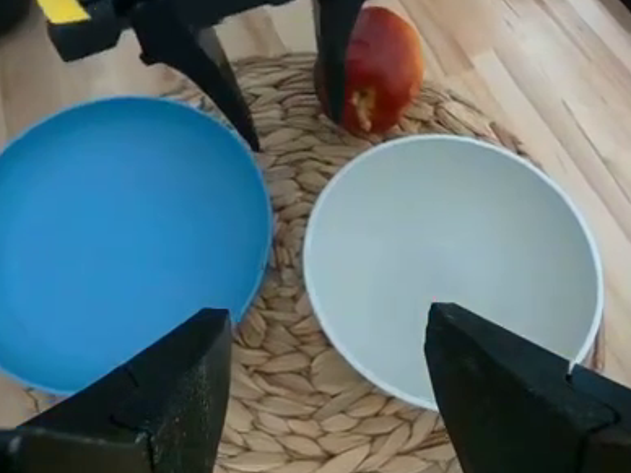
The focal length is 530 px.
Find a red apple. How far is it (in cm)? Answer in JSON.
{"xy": [386, 65], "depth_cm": 31.9}
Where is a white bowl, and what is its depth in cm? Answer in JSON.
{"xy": [452, 264], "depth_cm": 32.0}
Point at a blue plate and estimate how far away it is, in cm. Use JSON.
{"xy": [103, 241], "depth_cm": 34.2}
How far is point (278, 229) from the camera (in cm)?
35.3
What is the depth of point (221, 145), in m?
0.348
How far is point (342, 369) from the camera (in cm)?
31.3
